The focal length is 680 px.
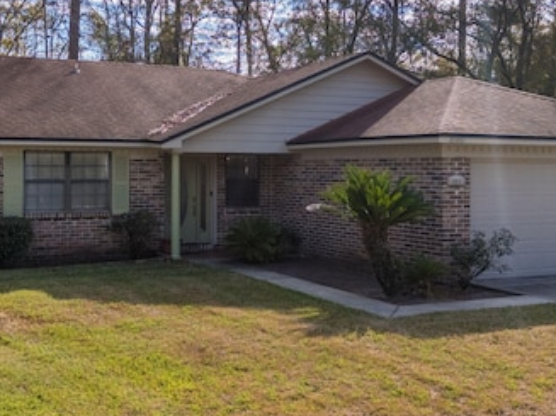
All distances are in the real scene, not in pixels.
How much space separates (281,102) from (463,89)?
3535 mm

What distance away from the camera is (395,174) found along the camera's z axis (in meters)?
11.9

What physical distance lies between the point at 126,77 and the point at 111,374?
12228mm

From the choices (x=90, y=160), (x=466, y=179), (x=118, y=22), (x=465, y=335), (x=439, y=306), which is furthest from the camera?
(x=118, y=22)

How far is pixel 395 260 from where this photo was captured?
31.8 ft

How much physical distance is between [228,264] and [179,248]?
1.20 metres

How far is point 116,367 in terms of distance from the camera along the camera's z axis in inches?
238

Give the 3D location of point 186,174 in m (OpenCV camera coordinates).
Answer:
(-2.07, -0.77, 15.21)

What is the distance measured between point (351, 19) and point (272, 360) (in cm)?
2585

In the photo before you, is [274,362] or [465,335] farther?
[465,335]

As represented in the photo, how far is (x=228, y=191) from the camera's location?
15.0 meters

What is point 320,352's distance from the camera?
6.71m

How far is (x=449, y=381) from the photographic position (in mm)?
5997

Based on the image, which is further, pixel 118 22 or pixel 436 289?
pixel 118 22

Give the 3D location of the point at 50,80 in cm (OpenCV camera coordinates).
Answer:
(-534, -298, 1547)

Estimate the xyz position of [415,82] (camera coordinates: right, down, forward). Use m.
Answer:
(3.00, -2.77, 15.21)

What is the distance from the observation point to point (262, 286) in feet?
34.1

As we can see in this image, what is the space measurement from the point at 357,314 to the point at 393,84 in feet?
26.0

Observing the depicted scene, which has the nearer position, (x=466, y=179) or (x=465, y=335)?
(x=465, y=335)

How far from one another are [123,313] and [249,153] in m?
6.17

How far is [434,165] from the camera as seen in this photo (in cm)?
1111

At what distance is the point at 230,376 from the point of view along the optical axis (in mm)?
5948

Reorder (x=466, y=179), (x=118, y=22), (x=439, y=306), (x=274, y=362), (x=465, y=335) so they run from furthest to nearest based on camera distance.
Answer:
(x=118, y=22), (x=466, y=179), (x=439, y=306), (x=465, y=335), (x=274, y=362)
